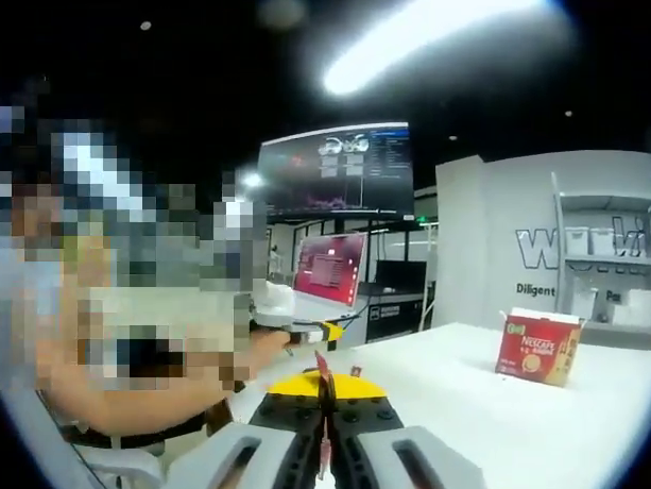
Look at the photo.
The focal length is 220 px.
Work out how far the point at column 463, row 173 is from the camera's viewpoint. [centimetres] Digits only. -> 242.2
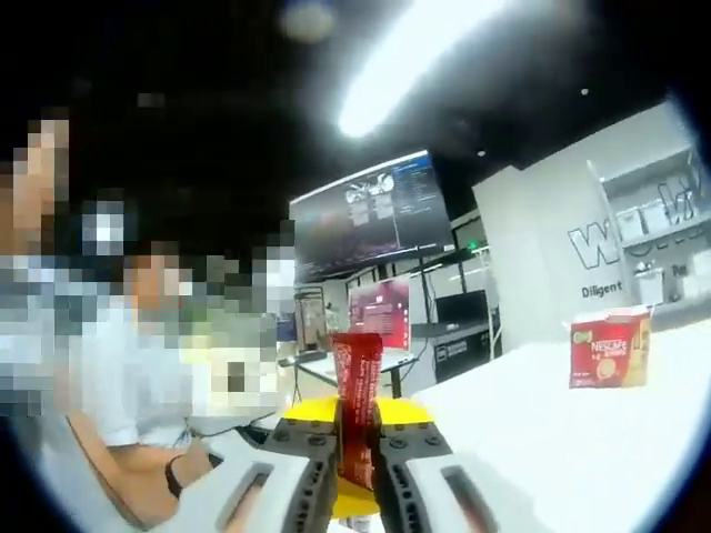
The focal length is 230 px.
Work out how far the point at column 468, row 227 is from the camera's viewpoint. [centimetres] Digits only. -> 359.2
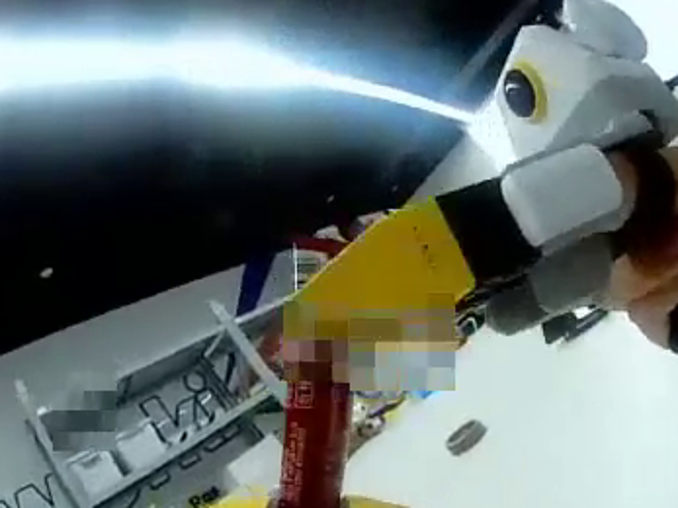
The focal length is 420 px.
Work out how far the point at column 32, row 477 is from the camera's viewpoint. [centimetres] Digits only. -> 177.6
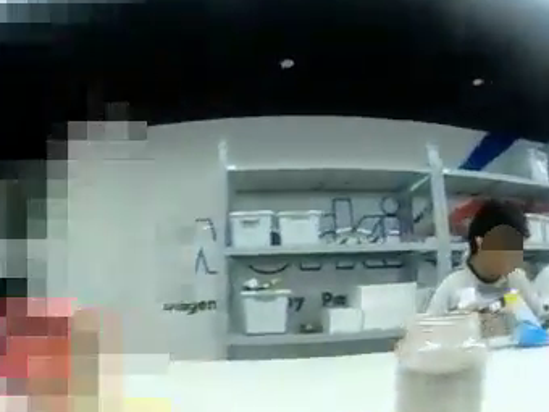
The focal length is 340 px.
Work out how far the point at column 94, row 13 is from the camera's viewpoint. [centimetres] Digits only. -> 184.9
